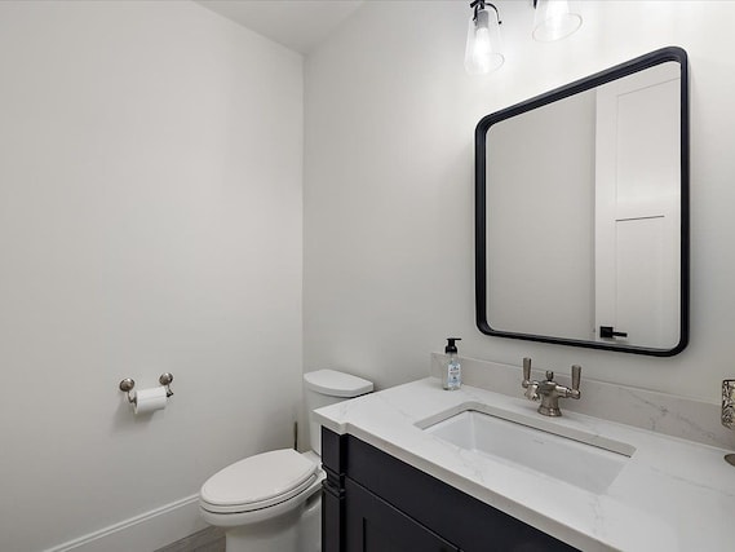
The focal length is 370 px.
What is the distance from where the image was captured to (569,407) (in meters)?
1.08

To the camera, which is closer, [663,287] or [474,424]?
[663,287]

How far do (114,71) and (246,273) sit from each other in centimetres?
107

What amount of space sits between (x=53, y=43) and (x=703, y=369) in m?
2.43

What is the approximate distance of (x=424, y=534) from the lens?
0.79 metres

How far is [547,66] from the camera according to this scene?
1.16 metres

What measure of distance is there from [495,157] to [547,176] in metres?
0.19

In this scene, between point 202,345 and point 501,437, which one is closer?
point 501,437

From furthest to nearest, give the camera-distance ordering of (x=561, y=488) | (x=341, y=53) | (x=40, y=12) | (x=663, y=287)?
(x=341, y=53) → (x=40, y=12) → (x=663, y=287) → (x=561, y=488)

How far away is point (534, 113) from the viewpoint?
1193 millimetres

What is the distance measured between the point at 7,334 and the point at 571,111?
6.92 ft

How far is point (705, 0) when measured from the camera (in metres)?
0.89

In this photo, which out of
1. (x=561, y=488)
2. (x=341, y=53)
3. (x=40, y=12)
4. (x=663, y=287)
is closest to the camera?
(x=561, y=488)

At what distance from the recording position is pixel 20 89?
1.40m

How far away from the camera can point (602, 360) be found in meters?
1.05

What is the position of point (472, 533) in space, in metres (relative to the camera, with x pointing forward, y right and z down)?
(0.72, 0.20, 0.50)

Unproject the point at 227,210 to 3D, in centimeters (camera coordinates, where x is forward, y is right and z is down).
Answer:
(195, -74, -35)

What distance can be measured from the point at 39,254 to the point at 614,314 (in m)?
2.02

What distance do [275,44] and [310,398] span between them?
1971 mm

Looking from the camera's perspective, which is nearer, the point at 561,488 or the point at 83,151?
the point at 561,488

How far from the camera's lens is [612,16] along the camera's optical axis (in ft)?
3.34

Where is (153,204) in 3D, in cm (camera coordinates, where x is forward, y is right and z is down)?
(171, -100, -33)

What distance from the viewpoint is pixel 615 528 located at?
573 mm
